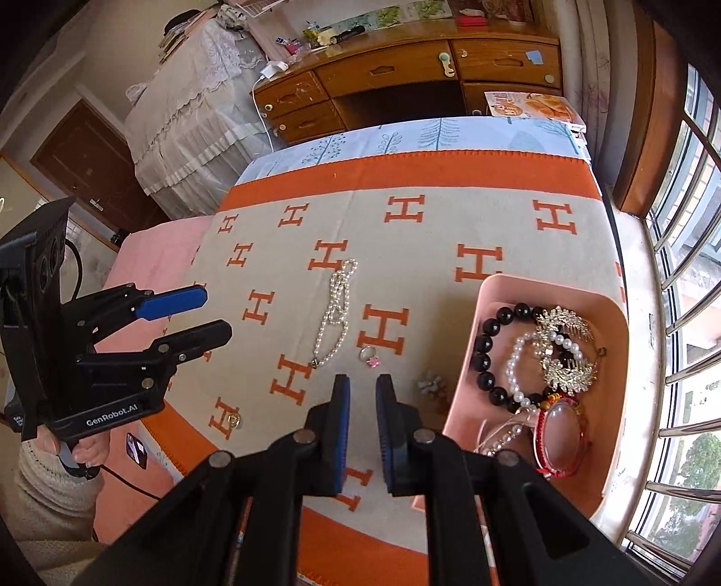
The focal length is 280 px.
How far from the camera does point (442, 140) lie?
0.339 metres

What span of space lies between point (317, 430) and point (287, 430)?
19.7 cm

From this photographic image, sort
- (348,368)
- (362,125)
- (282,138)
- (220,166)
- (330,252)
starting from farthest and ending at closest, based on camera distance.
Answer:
1. (220,166)
2. (282,138)
3. (362,125)
4. (330,252)
5. (348,368)

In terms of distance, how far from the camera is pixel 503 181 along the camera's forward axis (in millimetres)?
271

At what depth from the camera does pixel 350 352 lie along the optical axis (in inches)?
10.31

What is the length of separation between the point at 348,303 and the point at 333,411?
197 mm

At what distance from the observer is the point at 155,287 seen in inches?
31.37

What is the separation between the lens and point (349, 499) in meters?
0.203

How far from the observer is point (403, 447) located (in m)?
0.076

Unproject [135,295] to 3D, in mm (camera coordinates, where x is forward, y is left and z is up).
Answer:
(156, 170, 11)

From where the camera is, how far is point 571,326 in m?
0.172

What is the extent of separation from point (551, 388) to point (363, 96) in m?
1.102

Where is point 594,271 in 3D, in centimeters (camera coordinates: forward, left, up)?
(19.3, -22.4, 3.8)

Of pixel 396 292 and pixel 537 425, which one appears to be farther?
pixel 396 292

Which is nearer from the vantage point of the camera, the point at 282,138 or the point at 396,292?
the point at 396,292

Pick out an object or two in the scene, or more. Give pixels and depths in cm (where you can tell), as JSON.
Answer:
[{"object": "gold hair comb", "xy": [567, 356], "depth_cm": 16.5}, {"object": "black bead bracelet", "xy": [484, 356]}, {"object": "pink plastic tray", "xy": [617, 361]}]

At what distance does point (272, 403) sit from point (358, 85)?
3.368 feet

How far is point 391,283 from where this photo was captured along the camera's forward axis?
0.903 ft
